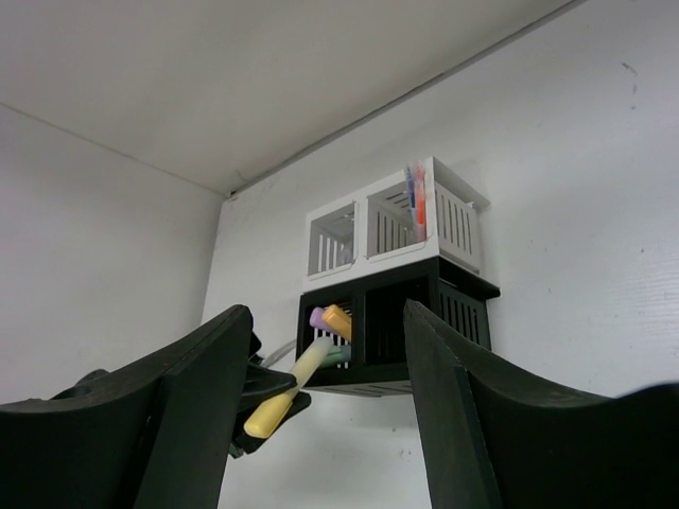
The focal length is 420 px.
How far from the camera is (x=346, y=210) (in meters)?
0.496

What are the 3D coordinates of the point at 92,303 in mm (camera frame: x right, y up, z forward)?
(-488, -91, 815)

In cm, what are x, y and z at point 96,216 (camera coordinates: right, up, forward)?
(-50.5, 8.4, 85.5)

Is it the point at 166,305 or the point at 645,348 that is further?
the point at 166,305

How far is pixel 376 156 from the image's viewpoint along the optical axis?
2.217 ft

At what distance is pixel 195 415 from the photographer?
9.4 centimetres

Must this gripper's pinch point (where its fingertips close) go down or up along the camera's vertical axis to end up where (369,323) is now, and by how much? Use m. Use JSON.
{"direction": "down", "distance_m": 0.046}

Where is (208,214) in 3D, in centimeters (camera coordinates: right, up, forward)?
(-32.8, 10.5, 103.2)

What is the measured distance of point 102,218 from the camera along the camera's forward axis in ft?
2.830

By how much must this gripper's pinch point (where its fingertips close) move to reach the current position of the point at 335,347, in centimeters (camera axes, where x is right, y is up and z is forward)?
(-0.1, -8.1, 31.7)

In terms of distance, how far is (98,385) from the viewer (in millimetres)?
79

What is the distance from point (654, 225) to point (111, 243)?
90.4 centimetres

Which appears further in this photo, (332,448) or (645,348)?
(332,448)

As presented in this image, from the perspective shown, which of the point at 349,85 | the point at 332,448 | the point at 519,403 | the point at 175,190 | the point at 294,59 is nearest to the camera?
the point at 519,403

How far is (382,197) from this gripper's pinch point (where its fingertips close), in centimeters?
33.0

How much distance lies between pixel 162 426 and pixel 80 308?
0.863m

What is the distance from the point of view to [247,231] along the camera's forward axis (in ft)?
2.931

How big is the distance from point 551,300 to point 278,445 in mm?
445

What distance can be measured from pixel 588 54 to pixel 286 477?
0.669m

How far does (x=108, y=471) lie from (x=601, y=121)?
0.519 metres

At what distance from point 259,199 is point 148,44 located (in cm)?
35.7

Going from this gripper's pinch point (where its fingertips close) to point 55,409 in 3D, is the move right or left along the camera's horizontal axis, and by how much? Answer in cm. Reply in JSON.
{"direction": "left", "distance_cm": 3.4}

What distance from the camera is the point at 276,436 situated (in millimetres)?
643

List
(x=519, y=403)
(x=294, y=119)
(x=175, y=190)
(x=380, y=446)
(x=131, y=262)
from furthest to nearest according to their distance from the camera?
(x=175, y=190) → (x=131, y=262) → (x=294, y=119) → (x=380, y=446) → (x=519, y=403)

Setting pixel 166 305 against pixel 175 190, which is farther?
pixel 175 190

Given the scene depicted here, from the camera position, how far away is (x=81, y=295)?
2.637ft

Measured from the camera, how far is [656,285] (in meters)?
0.362
